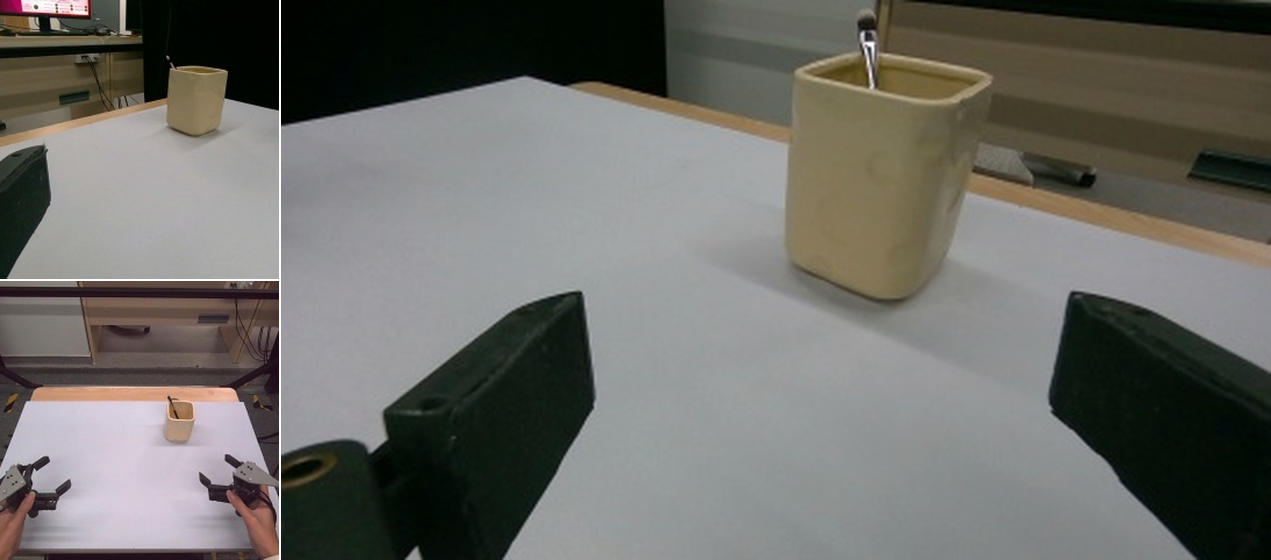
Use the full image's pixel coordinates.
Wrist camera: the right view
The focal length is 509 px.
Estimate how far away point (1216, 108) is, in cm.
106.7
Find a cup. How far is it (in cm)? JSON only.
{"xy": [882, 176], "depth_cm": 22.8}
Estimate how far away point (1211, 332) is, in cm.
25.9
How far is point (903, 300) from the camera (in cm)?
27.5
